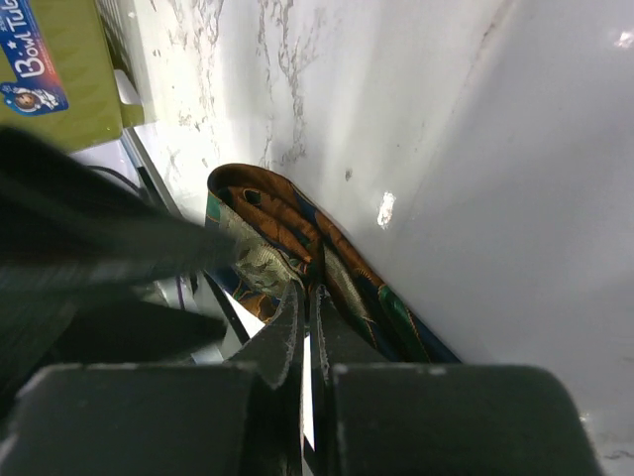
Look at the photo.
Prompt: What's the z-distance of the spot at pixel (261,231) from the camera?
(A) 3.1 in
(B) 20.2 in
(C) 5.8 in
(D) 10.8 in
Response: (C)

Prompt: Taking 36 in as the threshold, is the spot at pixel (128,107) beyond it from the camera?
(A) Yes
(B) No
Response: (B)

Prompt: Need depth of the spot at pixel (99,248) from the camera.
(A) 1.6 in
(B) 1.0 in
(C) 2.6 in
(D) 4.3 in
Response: (D)

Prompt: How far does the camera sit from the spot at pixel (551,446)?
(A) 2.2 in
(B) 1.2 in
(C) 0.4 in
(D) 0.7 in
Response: (B)

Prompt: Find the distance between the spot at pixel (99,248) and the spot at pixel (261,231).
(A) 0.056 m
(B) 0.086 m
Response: (A)

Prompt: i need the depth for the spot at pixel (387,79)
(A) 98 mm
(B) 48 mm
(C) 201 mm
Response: (A)

